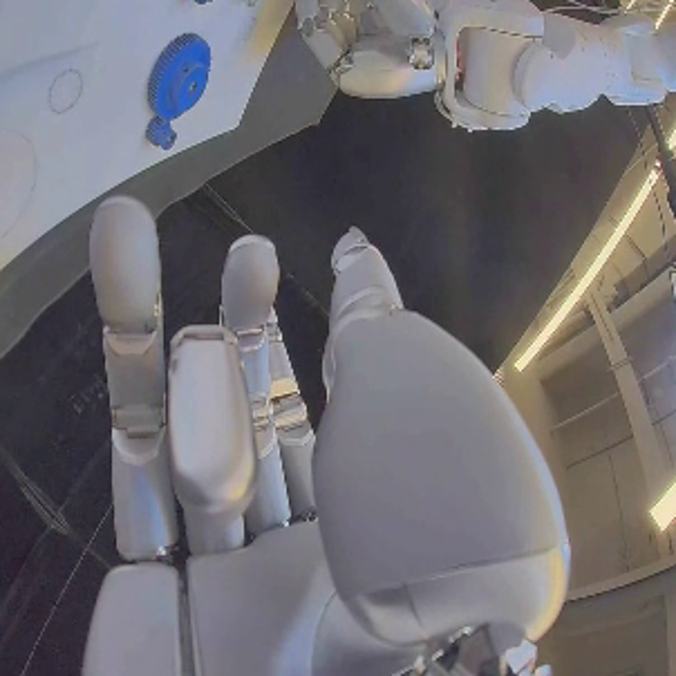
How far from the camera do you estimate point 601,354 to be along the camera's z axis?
6.906 feet

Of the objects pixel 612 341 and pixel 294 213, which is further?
pixel 612 341

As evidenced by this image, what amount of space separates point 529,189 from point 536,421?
1927mm

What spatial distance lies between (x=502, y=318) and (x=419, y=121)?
72.8cm

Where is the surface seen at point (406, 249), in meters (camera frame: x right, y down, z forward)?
(0.245, -0.255, 1.049)

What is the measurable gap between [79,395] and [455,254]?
121.5 centimetres

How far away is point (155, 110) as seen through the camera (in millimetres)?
184

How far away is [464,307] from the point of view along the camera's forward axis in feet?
3.77

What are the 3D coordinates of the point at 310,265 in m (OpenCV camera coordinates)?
(-0.091, -0.190, 0.973)

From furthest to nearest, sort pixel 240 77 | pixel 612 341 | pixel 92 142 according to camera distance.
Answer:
pixel 612 341
pixel 240 77
pixel 92 142

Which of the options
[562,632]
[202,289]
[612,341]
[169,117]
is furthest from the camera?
[612,341]

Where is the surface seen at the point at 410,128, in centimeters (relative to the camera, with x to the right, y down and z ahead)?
(23.6, -54.8, 87.9)

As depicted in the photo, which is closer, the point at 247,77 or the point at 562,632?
the point at 247,77

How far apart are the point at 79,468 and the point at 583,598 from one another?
88.69 inches

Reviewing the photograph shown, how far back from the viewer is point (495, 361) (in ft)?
4.09

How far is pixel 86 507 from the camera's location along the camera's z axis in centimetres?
49.2

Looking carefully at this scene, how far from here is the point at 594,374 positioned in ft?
7.01

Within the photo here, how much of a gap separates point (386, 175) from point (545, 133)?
2.043 feet

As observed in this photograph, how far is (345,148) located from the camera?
35.38 inches

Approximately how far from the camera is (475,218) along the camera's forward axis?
3.288 ft

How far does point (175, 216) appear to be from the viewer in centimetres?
73.6

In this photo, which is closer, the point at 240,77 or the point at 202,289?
the point at 240,77

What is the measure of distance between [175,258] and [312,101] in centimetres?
47.1
